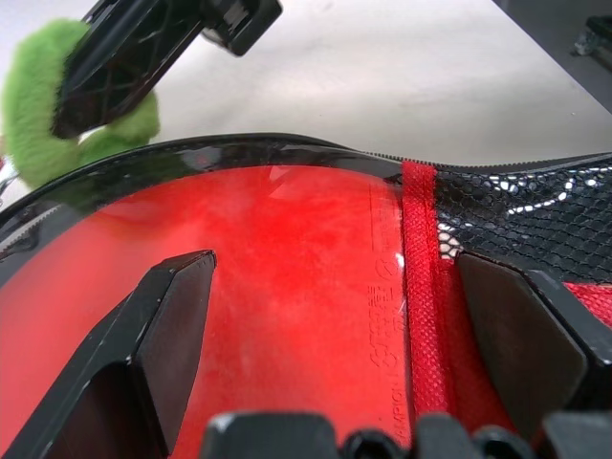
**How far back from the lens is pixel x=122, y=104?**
around 141 millimetres

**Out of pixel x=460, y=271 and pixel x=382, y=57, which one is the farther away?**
pixel x=382, y=57

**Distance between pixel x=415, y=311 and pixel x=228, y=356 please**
around 51 millimetres

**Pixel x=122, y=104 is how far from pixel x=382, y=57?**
around 154 millimetres

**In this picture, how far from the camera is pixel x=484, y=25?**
around 238 millimetres

